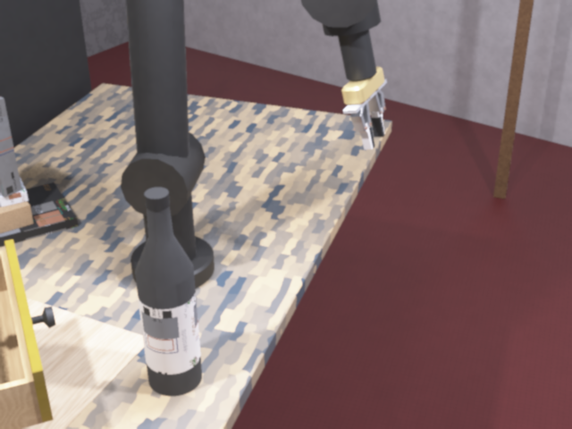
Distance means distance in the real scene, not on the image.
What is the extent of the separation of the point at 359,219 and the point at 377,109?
2080 millimetres

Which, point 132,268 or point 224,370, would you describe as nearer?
point 224,370

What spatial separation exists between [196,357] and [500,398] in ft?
4.993

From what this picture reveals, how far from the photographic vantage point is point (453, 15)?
3.897 metres

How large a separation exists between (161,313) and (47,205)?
58.4 cm

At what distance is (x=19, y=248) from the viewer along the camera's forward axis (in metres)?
1.489

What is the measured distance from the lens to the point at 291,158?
1.775 metres

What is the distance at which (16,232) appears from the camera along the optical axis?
4.908 ft

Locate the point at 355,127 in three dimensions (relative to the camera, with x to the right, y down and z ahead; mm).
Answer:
(98, -123, 1195)

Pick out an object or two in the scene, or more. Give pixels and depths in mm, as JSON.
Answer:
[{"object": "bottle", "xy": [167, 304], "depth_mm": 1083}]

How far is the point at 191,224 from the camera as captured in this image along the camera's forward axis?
1362 millimetres

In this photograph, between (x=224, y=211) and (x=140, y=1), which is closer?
(x=140, y=1)

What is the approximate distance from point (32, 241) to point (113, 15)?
369.3 centimetres

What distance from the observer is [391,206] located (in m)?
3.382

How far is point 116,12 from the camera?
4.958 meters

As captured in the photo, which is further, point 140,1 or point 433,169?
point 433,169

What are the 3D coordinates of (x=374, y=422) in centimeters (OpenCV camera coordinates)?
(24.7, 58.3, 236.4)

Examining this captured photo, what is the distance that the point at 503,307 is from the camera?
2.808 metres
